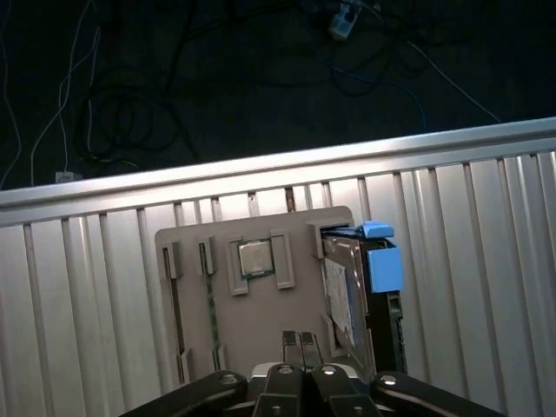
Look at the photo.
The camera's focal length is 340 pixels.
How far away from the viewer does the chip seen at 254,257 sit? Around 34.9cm.
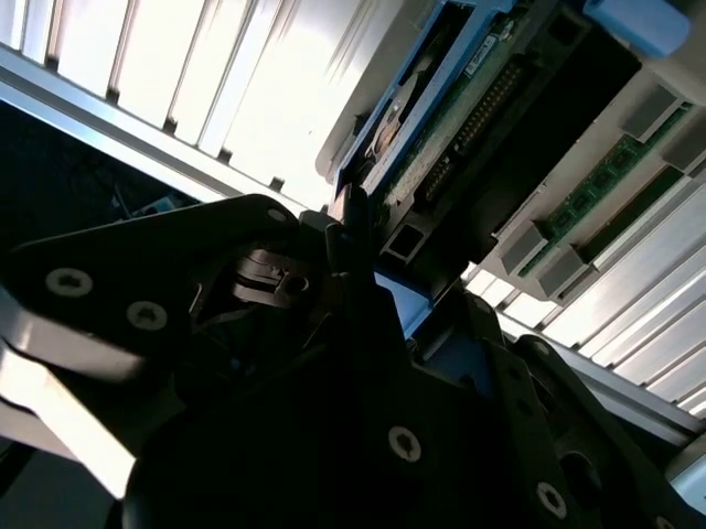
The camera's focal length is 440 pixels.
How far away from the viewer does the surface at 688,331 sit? Around 34.9cm.
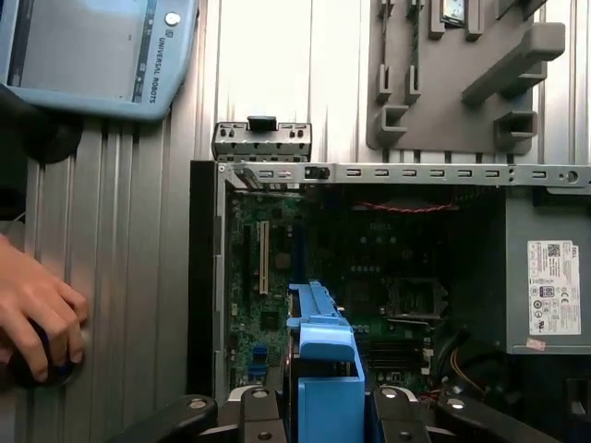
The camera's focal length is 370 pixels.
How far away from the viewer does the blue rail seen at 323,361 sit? Around 12.0cm.
